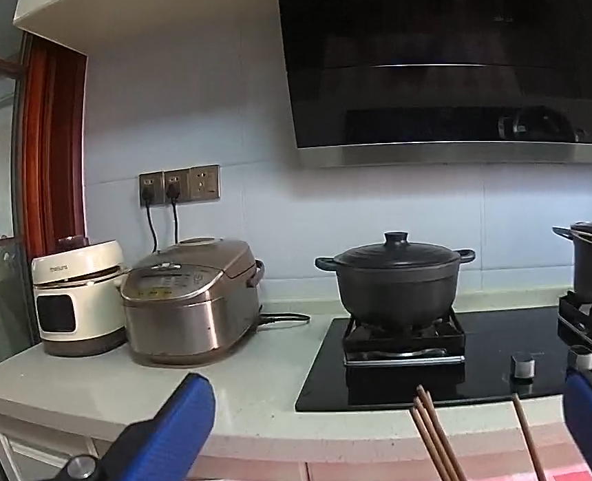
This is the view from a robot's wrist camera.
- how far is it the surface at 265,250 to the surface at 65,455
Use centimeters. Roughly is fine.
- 71 cm
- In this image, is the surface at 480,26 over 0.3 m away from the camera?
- Yep
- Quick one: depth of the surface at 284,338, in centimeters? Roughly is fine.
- 91 cm
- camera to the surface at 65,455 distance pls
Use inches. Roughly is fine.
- 25 in
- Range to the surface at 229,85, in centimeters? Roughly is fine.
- 110 cm
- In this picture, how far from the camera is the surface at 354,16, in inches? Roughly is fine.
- 30 in
